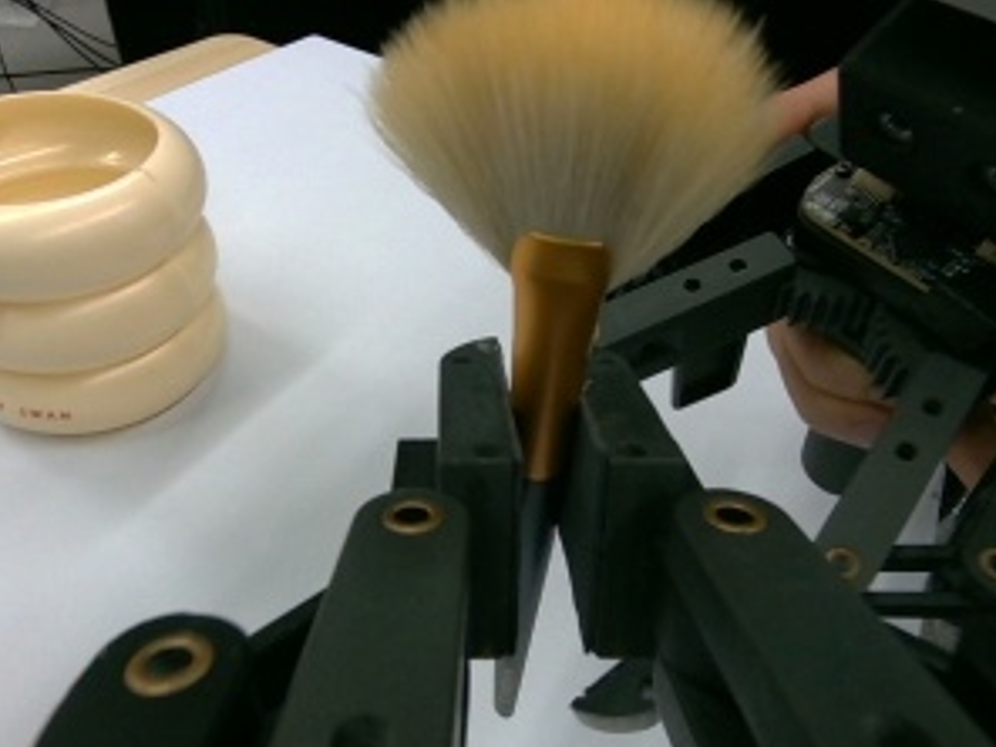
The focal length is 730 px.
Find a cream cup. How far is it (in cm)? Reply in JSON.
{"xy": [48, 257], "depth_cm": 21.9}
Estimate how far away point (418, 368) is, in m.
0.33
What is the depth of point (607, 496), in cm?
7.7
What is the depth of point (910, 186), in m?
0.14
